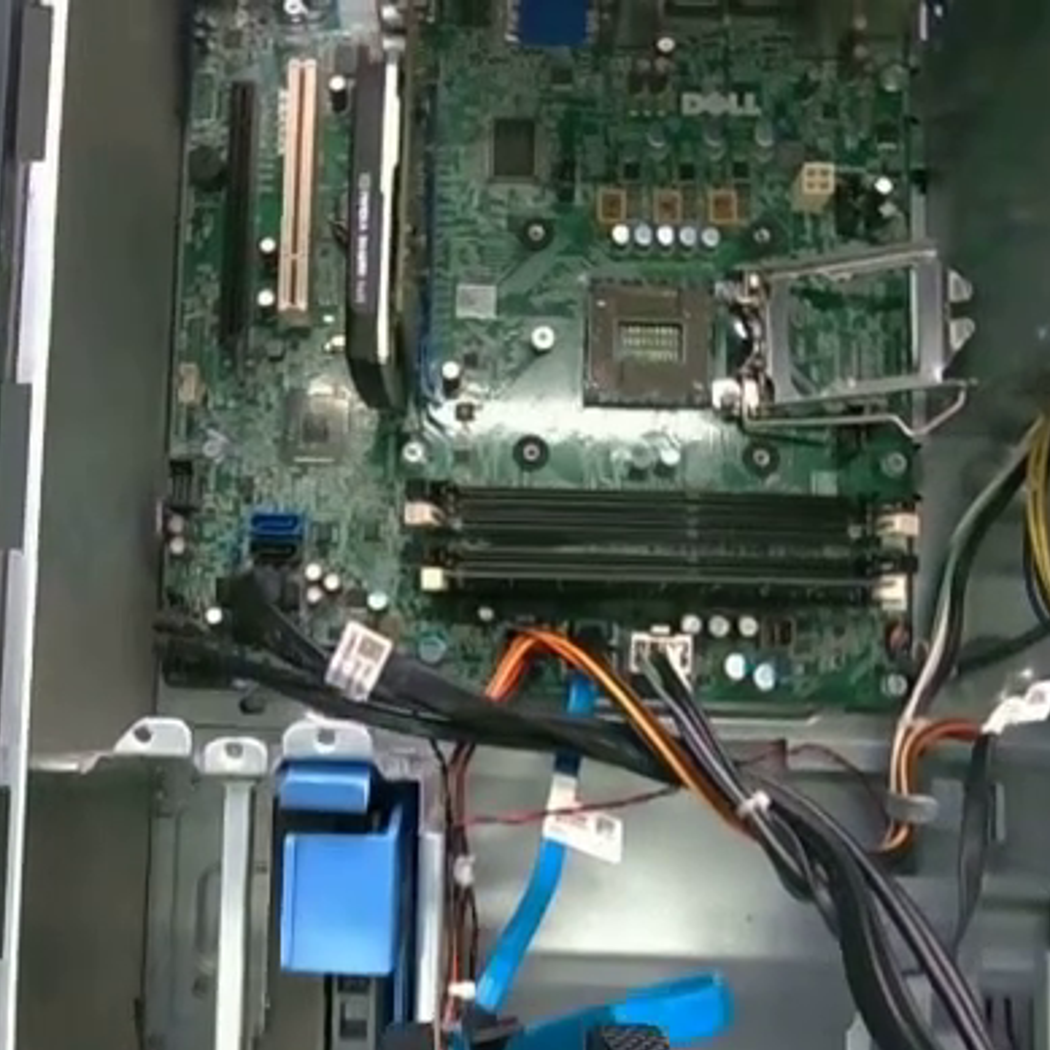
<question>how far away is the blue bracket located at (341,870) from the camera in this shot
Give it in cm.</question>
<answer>20.7</answer>
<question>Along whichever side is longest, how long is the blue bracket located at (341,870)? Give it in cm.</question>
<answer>4.0</answer>
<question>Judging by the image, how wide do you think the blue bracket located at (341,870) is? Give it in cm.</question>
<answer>2.3</answer>
